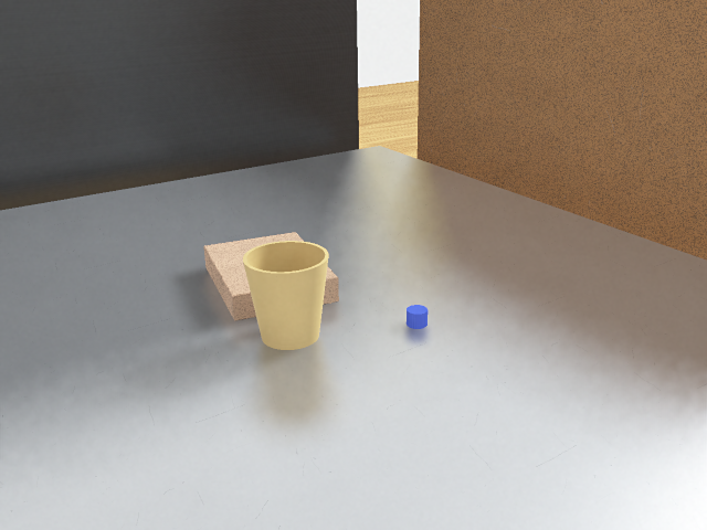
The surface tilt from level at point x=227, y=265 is 0°.
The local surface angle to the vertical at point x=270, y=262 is 9°.
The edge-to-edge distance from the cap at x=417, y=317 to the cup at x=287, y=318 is 7.7cm.
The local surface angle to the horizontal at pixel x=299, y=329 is 82°.
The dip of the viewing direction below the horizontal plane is 23°.
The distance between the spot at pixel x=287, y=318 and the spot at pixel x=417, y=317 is 11.9cm.
